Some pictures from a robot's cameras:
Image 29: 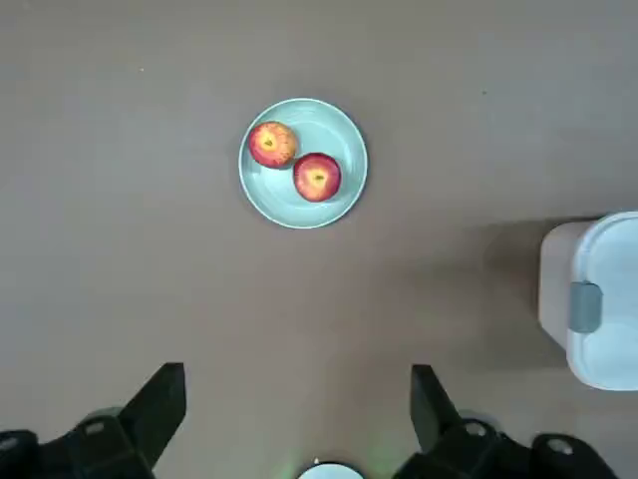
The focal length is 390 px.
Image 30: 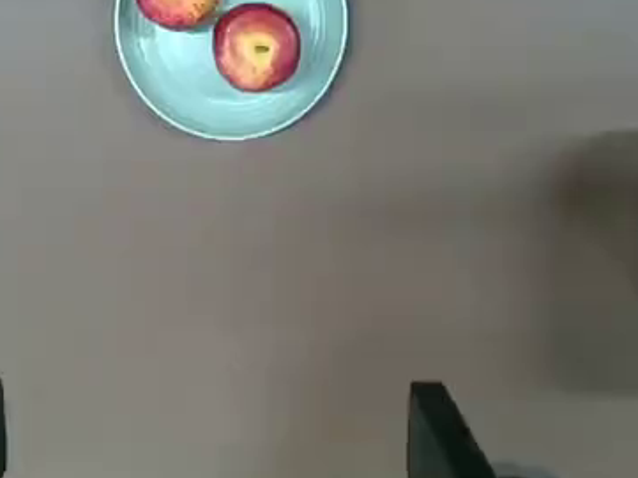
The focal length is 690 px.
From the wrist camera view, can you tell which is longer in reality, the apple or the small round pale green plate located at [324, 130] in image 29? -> small round pale green plate
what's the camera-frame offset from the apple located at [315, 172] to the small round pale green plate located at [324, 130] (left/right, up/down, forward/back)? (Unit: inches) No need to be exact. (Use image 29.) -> right 1, then up 3, then forward 2
